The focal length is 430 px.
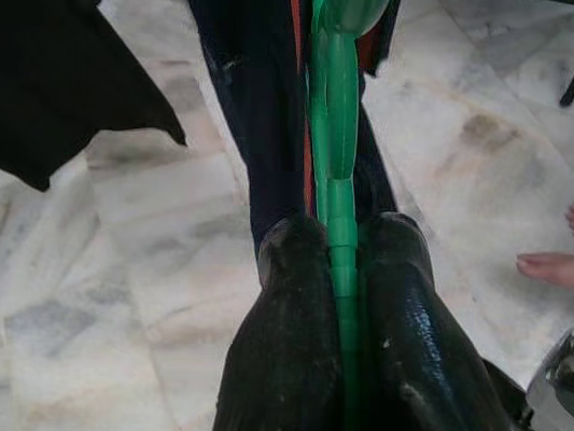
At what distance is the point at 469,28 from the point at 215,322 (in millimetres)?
888

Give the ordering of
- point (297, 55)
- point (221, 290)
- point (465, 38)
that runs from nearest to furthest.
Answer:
point (297, 55) < point (221, 290) < point (465, 38)

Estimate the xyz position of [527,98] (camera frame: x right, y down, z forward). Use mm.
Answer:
(529, -257, 927)

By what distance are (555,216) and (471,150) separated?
210 millimetres

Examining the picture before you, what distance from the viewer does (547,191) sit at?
84.2cm

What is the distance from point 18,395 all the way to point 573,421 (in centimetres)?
88.0

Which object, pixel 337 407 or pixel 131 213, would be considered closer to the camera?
pixel 337 407

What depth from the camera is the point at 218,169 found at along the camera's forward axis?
939mm

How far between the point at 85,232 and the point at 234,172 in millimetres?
337

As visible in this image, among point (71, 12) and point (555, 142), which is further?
point (555, 142)

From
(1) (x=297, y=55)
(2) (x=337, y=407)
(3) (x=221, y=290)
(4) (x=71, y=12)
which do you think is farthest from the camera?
(3) (x=221, y=290)

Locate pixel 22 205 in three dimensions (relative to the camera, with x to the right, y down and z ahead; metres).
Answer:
(-0.587, -0.022, 0.975)

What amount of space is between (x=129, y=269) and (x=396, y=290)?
0.878m

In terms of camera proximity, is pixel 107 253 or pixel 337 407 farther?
pixel 107 253

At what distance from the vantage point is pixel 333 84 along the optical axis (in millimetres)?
91

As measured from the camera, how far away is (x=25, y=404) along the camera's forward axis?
795 mm

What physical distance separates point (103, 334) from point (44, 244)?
252 millimetres

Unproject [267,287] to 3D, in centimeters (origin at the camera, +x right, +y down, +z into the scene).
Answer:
(-0.3, 1.2, 7.2)

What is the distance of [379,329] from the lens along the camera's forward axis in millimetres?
63

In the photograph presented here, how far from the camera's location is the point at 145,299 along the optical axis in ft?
2.772

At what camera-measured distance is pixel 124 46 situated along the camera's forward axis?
63.6cm

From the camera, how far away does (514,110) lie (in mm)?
920

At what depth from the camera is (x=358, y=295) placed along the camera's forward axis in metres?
0.076
